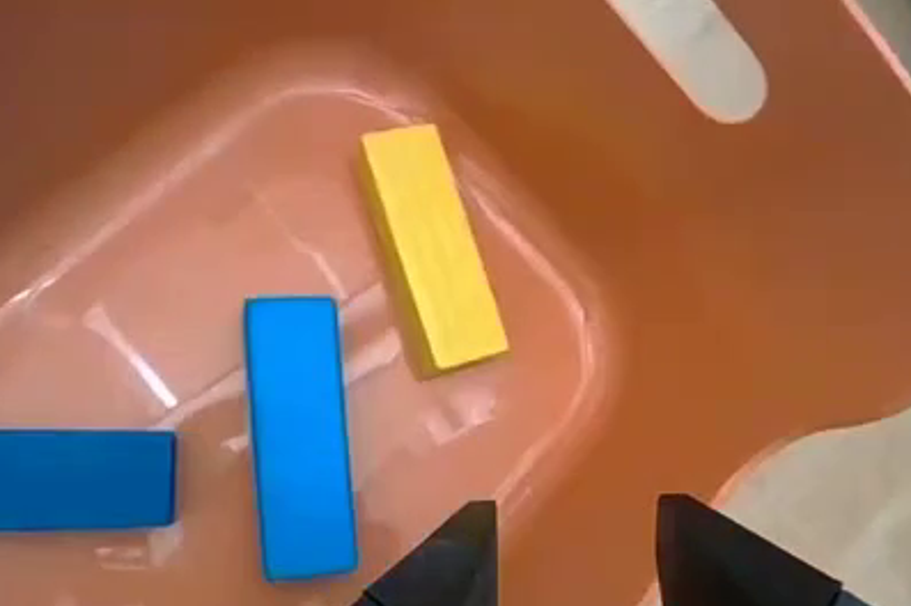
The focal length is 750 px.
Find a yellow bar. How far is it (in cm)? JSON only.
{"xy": [432, 244], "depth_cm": 21.8}
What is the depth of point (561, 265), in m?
0.243
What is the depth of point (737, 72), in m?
0.284
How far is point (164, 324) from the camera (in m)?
0.202
